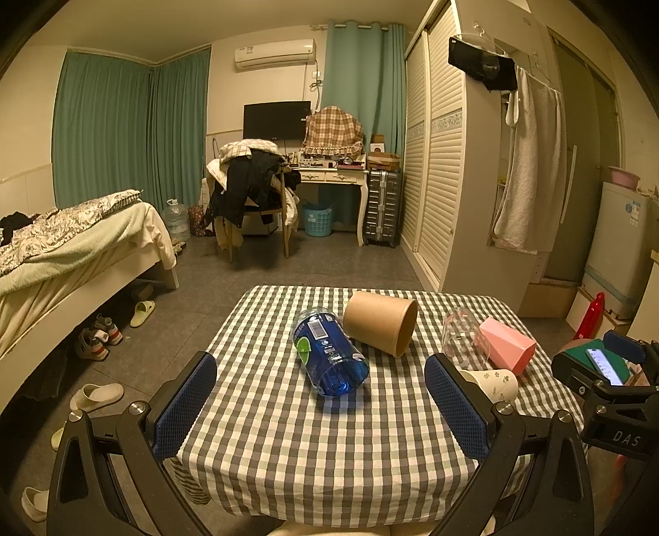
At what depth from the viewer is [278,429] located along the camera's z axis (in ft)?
0.799

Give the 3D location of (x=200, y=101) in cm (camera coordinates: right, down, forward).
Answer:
(-148.8, -225.3, 230.0)

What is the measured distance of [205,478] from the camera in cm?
18.8

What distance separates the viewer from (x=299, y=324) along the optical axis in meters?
0.329

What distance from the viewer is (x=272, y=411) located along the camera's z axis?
0.266 meters

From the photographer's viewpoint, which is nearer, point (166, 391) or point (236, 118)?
point (166, 391)

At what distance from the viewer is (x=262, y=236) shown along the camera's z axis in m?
2.511

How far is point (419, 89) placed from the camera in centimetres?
159.3

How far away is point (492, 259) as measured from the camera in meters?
1.132

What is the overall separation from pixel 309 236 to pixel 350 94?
1623 millimetres

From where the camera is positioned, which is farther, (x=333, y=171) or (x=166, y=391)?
(x=333, y=171)

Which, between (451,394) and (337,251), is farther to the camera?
(337,251)

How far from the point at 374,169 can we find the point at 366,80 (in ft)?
3.581

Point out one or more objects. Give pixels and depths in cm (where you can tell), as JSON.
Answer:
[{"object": "blue cup", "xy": [331, 354], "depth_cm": 26.9}, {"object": "bed", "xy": [70, 247]}]

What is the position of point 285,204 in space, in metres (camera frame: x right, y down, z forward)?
(-0.257, -0.586, 1.827)

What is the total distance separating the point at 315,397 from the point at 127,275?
1.293m

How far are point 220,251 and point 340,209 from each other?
1293 millimetres

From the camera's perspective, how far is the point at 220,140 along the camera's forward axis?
2.493 m
